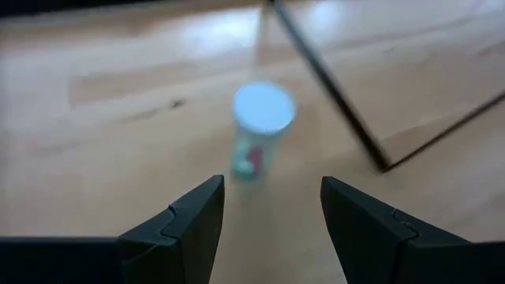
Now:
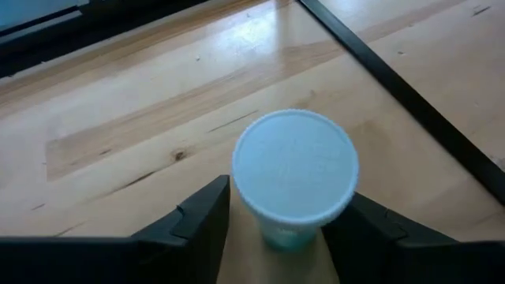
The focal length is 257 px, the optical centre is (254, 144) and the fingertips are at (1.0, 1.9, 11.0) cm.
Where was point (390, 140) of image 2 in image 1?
[320, 119]
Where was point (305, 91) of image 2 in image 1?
[270, 78]
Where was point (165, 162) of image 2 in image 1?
[166, 106]
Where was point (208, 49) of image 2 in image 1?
[204, 34]
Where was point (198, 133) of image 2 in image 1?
[193, 91]
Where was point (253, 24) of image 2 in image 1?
[240, 23]
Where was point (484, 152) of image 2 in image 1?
[373, 133]
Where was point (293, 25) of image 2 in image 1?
[269, 30]
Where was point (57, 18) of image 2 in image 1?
out of view
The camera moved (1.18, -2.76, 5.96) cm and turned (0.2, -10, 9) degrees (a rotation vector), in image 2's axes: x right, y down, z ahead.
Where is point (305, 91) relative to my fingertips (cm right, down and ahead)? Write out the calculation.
In image 1: (270, 78)
Lens distortion: small
Without the rotation = (270, 78) rotated by (-0.2, 10, -9) degrees = (305, 72)
Shift in y = 72 - 91 = -19 px
Pixels from centre = 72 - 144 = -72 px
Depth = (focal length × move down - pixels from centre × move ahead) / shift = (257 × (-2.76) - (-72) × 5.96) / (-19) = (-709.32 - (-429.12)) / (-19) = -280.2 / (-19) = 14.7 cm
Right of the camera = (x - centre x) × depth / focal length = (305 - 254) × 14.7 / 257 = 2.9 cm
Down from the camera = (y - centre y) × depth / focal length = (91 - 144) × 14.7 / 257 = -3.0 cm
From the fingertips = (right, down, depth) - fingertips = (2.9, -3.0, 14.7) - (1.0, 1.9, 11.0) = (1.9, -4.9, 3.7) cm
Between the fingers? no
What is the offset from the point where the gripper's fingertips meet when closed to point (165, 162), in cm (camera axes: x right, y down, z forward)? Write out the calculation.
In image 1: (166, 106)
Lens distortion: small
Without the rotation = (166, 106) rotated by (-0.2, 10, -9) degrees = (209, 119)
Shift in x = 209 - 165 = 44 px
Pixels from centre = 209 - 254 = -45 px
Depth = (focal length × move right - pixels from centre × move ahead) / shift = (257 × 1.18 - (-45) × 5.96) / 44 = (303.26 - (-268.2)) / 44 = 571.46 / 44 = 13.0 cm
Right of the camera = (x - centre x) × depth / focal length = (165 - 254) × 13.0 / 257 = -4.5 cm
Down from the camera = (y - centre y) × depth / focal length = (162 - 144) × 13.0 / 257 = 0.9 cm
From the fingertips = (right, down, depth) - fingertips = (-4.5, 0.9, 13.0) - (1.0, 1.9, 11.0) = (-5.5, -1.0, 2.0) cm
Between the fingers? no
